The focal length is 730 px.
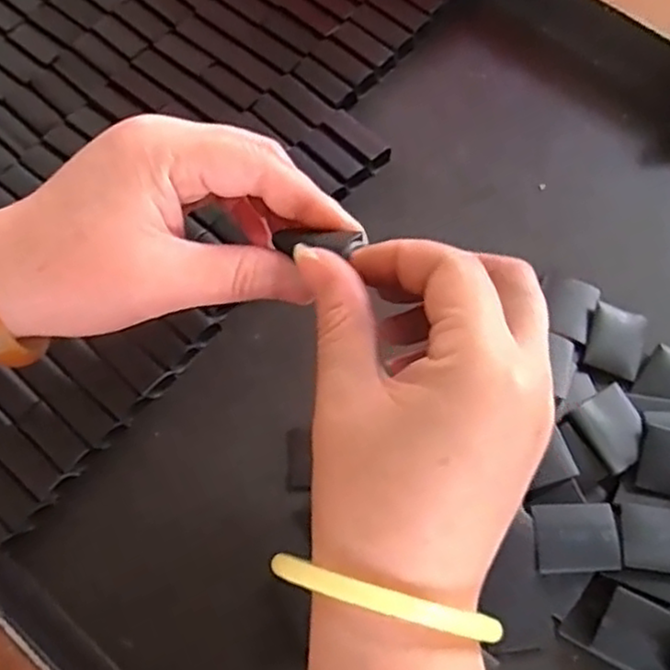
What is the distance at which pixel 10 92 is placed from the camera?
36.0 centimetres

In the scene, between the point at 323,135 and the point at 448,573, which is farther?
the point at 323,135

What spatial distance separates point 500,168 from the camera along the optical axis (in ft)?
1.212

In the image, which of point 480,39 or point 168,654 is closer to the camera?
point 168,654

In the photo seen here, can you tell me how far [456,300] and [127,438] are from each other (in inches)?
6.65

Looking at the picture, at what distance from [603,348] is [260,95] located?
20.2 centimetres

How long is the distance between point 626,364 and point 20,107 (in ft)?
1.024

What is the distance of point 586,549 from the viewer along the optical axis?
281mm

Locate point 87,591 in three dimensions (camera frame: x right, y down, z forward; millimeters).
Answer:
(-102, 106, 292)

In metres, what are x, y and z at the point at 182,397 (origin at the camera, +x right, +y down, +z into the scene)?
(-0.068, 0.028, 0.318)

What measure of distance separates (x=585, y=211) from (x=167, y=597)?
0.858 feet

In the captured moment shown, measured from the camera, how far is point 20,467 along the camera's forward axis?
293mm

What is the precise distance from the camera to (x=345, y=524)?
20.1 centimetres

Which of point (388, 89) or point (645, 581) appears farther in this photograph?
point (388, 89)

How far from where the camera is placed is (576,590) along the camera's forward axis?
0.283 m

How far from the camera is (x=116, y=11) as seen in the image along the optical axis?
0.381 metres

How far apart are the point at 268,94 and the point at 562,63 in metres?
0.154

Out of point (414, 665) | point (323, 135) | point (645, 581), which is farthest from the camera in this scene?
point (323, 135)

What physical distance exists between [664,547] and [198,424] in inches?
7.63

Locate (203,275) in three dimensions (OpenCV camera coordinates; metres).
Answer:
(-0.046, -0.021, 0.253)

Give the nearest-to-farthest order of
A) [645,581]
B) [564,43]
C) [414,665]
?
[414,665]
[645,581]
[564,43]

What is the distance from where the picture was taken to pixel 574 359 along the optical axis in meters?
0.322

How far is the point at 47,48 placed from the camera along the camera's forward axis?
0.371 metres
